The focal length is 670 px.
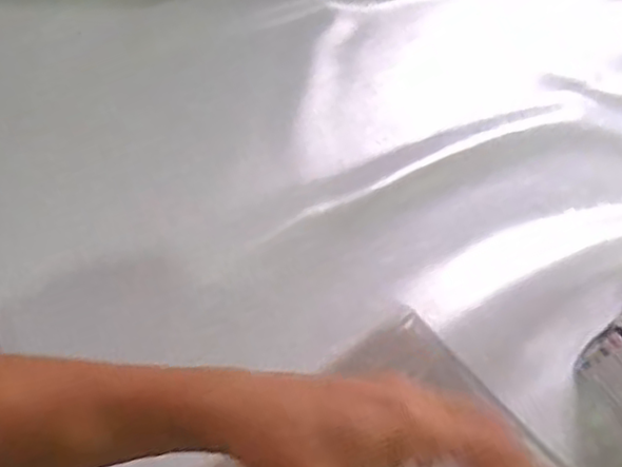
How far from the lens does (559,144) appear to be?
639mm

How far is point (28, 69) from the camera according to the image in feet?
1.792

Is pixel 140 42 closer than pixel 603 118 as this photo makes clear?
Yes

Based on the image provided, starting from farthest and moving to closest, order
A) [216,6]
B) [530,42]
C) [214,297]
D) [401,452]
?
[530,42] > [216,6] > [214,297] > [401,452]

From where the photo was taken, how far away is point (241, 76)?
596 mm

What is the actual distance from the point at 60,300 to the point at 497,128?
406 millimetres

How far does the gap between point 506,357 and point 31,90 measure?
425 mm

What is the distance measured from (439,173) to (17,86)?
1.206 ft

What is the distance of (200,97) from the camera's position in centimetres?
57.3

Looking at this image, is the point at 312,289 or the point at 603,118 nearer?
the point at 312,289

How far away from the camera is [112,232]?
0.484 meters

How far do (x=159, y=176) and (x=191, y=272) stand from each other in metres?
0.088

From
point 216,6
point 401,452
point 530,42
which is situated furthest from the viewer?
point 530,42

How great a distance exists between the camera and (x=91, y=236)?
478mm

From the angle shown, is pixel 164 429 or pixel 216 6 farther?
pixel 216 6

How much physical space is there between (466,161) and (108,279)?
32.3 cm

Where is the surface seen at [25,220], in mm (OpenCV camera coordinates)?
(-210, -9, 470)

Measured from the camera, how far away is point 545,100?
666 millimetres

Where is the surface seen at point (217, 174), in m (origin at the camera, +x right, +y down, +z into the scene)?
(-0.077, -0.048, 0.535)

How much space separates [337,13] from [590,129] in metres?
0.259

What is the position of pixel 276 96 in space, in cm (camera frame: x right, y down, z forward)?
(-3.2, -12.3, 59.2)

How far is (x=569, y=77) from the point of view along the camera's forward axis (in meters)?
0.690

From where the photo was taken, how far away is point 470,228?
0.569 m
